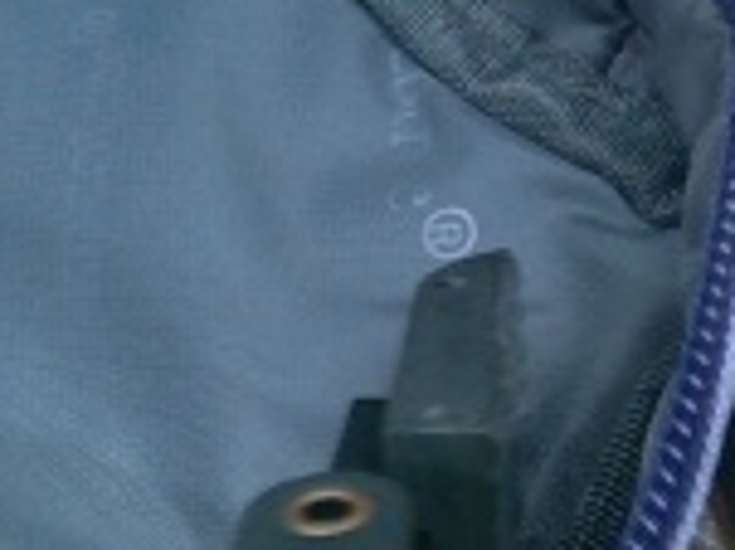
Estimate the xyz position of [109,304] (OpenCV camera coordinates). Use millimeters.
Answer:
(-29, 3, 128)

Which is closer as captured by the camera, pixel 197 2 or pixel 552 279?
pixel 552 279

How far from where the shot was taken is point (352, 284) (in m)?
0.10

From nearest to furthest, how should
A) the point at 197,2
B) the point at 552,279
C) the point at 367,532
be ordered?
1. the point at 367,532
2. the point at 552,279
3. the point at 197,2

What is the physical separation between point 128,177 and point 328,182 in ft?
0.08

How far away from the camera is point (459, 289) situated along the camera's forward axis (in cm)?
9.2

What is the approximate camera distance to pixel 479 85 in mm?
130

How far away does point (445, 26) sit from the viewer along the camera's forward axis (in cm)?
13.4

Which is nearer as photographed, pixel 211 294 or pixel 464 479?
pixel 464 479

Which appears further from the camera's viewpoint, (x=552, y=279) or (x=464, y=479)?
(x=552, y=279)

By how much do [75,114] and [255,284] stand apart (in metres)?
0.05

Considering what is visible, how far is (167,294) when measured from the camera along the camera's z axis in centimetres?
12.7

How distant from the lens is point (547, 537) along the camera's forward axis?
0.09 meters

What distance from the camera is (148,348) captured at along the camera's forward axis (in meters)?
0.11

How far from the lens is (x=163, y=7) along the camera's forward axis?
0.490 feet

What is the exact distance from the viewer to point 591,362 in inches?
3.59

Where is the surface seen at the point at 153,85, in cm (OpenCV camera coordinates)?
(-2.7, -2.5, 14.3)

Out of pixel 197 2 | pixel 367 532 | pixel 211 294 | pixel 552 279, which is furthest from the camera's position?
pixel 197 2

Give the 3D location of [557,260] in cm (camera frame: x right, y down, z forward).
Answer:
(1.8, -0.1, 9.8)

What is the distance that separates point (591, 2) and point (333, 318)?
5.0 centimetres

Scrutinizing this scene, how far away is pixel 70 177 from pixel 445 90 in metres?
0.05

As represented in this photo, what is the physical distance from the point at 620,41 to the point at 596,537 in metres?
0.06
